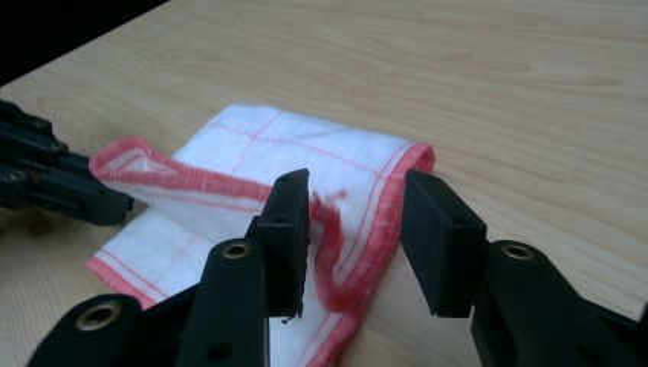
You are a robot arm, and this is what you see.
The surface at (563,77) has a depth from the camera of 22cm.
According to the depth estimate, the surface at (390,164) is 15cm from the camera.
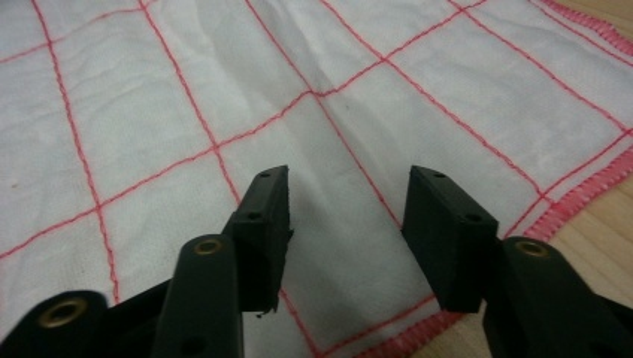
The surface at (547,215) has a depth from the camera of 13cm.
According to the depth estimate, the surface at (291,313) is 12cm from the camera.
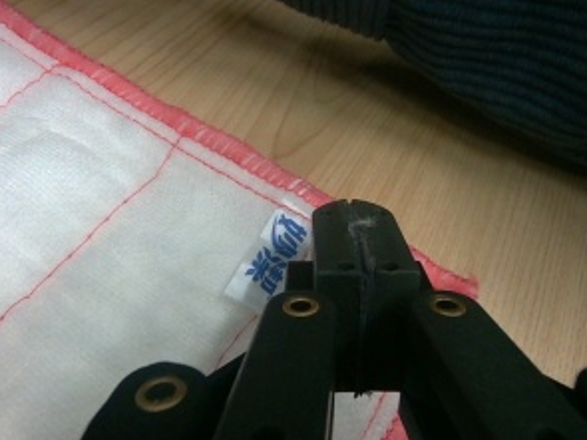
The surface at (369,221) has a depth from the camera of 9cm.
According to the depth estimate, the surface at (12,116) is 14cm from the camera.
